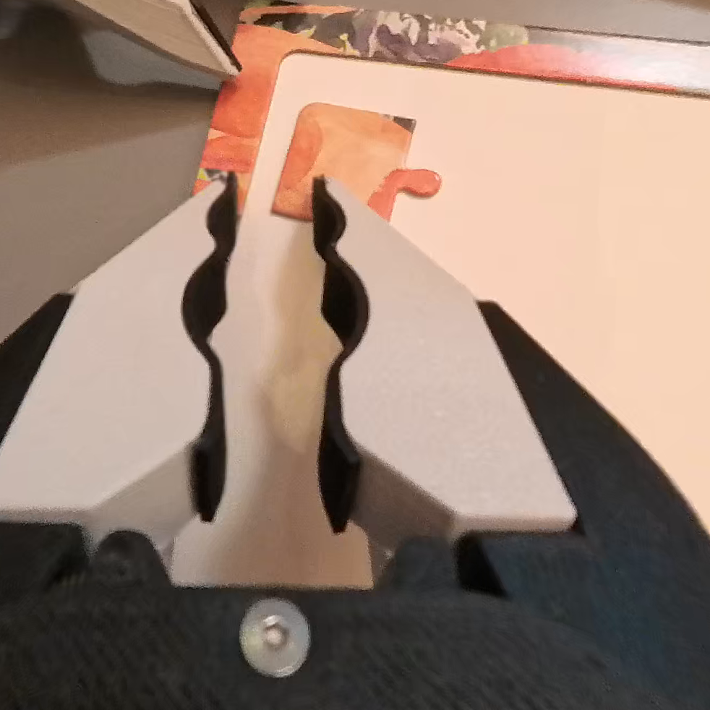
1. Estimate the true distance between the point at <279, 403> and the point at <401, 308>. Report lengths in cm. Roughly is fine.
About 7 centimetres.
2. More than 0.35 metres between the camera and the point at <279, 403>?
Nope.
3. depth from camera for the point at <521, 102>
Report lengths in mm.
About 151 millimetres.
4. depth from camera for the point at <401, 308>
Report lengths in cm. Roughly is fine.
About 9 centimetres.
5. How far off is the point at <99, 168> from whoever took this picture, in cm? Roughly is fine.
About 16 centimetres.
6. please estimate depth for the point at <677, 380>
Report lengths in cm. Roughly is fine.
About 15 centimetres.
